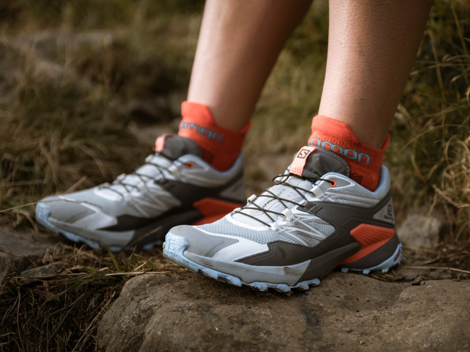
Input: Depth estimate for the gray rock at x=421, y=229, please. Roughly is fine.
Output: 0.77 meters
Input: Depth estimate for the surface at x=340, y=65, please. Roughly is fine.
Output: 0.59 meters
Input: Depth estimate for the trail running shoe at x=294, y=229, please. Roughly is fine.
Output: 0.59 meters
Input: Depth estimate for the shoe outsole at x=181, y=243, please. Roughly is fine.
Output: 0.56 meters
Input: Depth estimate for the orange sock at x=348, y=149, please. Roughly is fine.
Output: 0.61 meters
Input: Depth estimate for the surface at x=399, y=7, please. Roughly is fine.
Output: 0.56 meters
